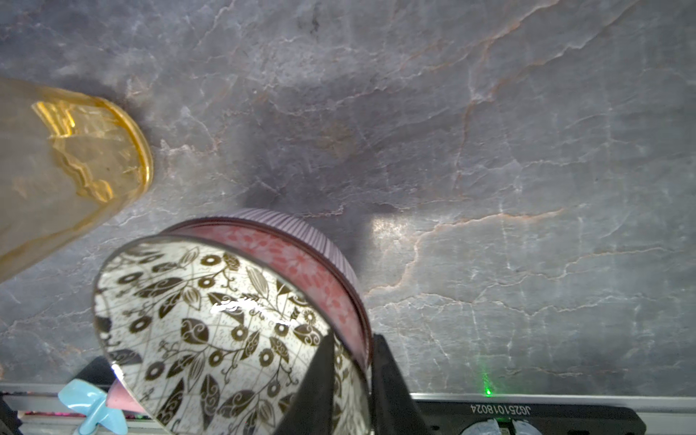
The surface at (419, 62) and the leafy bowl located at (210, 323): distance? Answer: 170 mm
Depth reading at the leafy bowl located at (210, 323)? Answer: 137 mm
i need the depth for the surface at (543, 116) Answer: 121 mm
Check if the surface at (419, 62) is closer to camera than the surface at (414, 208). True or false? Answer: true
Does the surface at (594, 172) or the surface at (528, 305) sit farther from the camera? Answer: the surface at (528, 305)
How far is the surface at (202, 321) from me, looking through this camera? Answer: 135 mm
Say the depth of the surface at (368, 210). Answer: 147 mm
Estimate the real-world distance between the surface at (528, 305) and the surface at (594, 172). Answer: 84 mm
